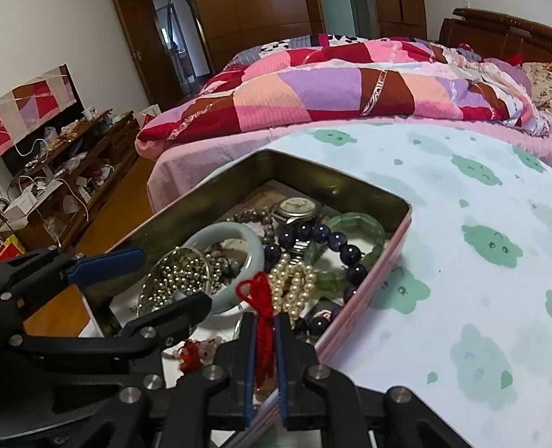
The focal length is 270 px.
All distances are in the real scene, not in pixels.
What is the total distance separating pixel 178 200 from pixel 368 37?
11.621 feet

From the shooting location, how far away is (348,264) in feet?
0.53

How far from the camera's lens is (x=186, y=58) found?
3.69m

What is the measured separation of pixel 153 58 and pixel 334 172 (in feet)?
12.50

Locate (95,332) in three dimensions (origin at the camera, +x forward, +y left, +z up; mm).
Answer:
(168, 149, -86)

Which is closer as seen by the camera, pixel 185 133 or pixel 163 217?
pixel 163 217

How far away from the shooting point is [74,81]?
1584 millimetres

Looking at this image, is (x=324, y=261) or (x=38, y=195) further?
(x=38, y=195)

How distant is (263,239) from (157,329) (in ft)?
0.39

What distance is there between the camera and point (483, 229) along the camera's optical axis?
190 mm

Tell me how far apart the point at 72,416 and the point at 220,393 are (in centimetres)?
5.1

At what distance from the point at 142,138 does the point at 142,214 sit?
0.69m

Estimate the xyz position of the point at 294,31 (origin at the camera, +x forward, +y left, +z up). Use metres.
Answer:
(2.475, -0.247, 2.227)

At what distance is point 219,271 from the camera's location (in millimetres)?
187

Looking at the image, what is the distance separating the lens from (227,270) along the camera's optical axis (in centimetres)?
19.0

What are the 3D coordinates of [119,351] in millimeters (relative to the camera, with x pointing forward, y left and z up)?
(80, 60, -47)

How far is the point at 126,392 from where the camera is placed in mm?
58

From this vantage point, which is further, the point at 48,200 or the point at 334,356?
the point at 48,200

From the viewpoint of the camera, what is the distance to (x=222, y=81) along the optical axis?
112.5 centimetres

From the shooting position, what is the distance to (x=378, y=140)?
1.039 feet

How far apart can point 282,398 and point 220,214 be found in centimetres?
19.1

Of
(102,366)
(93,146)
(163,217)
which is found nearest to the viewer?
(102,366)

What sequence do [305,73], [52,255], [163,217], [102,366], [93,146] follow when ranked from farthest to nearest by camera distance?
[93,146] → [305,73] → [163,217] → [52,255] → [102,366]
